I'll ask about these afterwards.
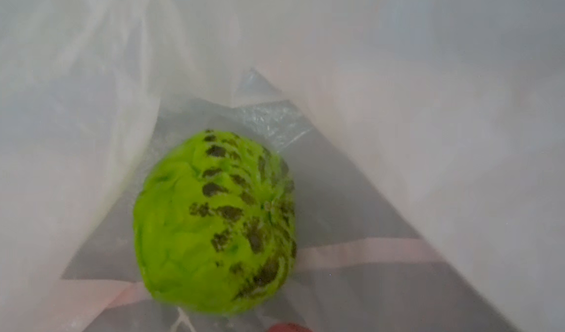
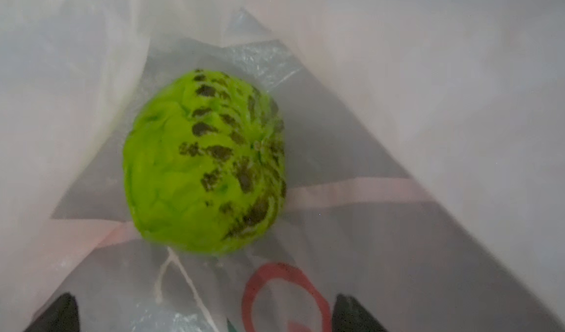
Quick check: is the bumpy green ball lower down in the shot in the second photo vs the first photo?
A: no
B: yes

A

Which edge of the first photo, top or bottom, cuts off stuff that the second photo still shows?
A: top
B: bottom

B

